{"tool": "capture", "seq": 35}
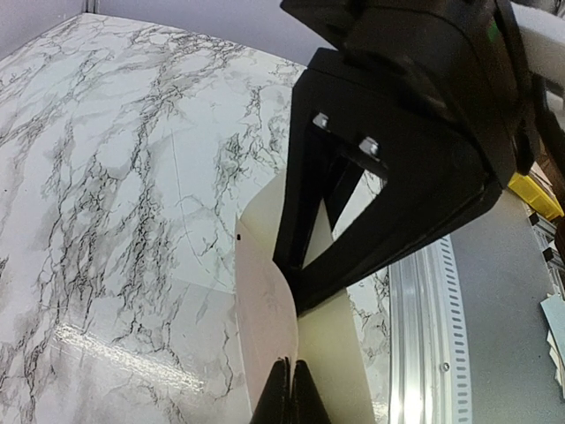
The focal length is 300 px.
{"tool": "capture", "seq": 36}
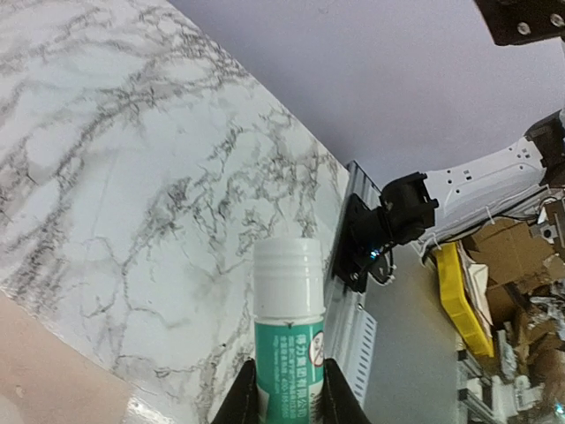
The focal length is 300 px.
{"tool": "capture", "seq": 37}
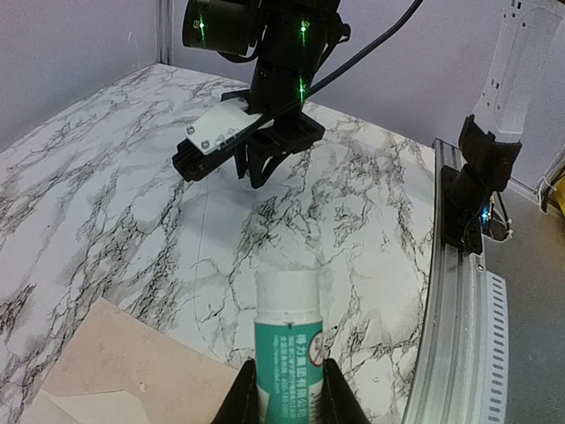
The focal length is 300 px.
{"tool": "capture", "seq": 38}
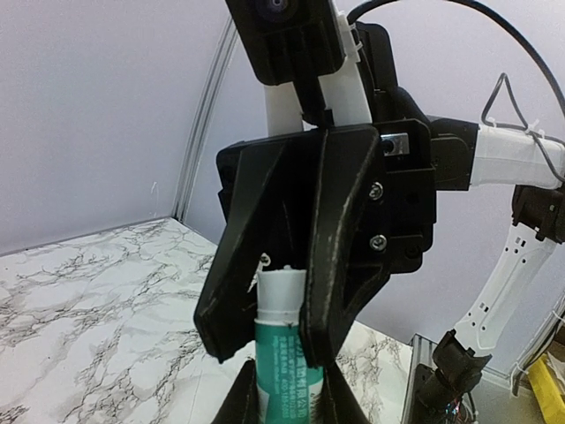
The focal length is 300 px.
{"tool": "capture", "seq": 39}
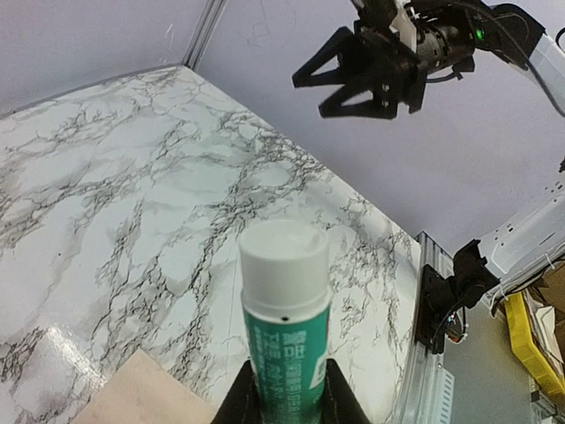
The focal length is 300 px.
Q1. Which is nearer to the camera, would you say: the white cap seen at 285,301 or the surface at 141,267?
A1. the white cap seen at 285,301

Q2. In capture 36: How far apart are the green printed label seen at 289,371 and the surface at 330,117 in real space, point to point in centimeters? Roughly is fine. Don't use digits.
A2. fifty-nine centimetres

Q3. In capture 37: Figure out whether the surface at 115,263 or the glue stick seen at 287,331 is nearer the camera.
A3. the glue stick seen at 287,331

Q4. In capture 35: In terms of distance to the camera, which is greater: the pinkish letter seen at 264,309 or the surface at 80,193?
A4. the surface at 80,193

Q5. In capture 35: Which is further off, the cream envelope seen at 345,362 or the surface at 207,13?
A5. the surface at 207,13

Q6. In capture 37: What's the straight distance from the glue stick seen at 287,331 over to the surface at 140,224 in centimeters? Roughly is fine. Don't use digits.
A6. thirty centimetres

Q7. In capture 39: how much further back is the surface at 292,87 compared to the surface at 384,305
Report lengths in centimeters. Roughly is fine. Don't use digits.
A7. nineteen centimetres

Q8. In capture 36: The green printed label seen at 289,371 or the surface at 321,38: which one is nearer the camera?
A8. the green printed label seen at 289,371

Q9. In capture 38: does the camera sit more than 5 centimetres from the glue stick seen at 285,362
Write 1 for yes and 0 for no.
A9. 1

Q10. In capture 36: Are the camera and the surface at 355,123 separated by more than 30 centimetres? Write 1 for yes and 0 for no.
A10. 1

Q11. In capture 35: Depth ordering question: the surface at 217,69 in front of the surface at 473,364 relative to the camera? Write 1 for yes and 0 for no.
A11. 0

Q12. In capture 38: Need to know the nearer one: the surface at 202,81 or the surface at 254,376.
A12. the surface at 254,376

